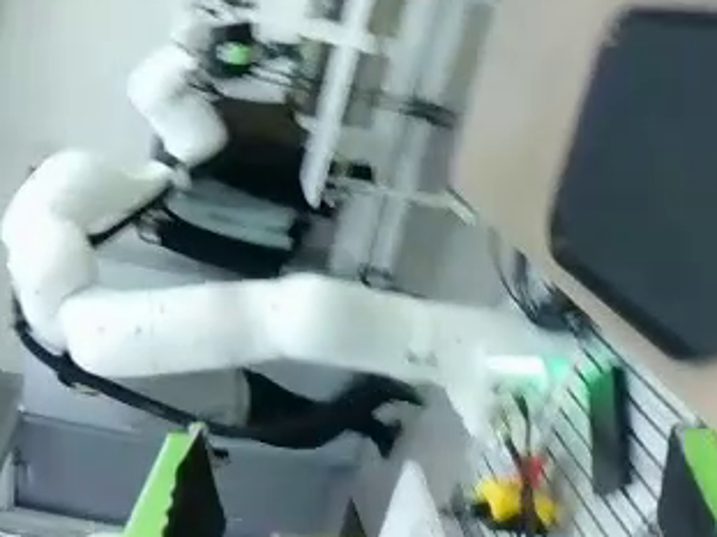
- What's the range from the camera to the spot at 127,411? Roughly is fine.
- It's roughly 460 centimeters from the lens.
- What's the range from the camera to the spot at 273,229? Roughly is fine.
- It's roughly 439 centimeters from the lens.
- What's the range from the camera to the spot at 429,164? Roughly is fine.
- It's roughly 452 centimeters from the lens.
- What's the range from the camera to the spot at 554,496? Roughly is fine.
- It's roughly 103 centimeters from the lens.
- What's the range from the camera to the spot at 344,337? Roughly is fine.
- It's roughly 101 centimeters from the lens.
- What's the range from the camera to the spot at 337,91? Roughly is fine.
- It's roughly 370 centimeters from the lens.
